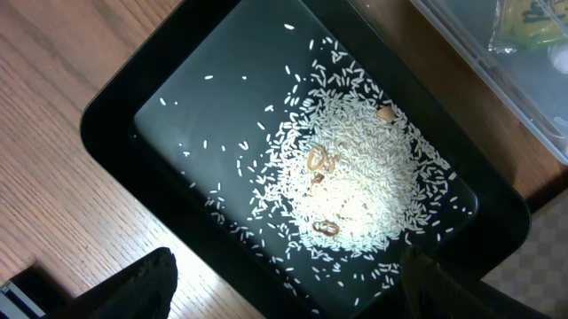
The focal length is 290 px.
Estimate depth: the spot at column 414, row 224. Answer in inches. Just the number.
9.2
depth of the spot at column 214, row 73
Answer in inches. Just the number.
8.5
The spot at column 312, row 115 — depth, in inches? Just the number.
8.7
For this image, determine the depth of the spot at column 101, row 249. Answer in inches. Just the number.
9.6
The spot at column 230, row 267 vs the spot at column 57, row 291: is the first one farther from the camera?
no
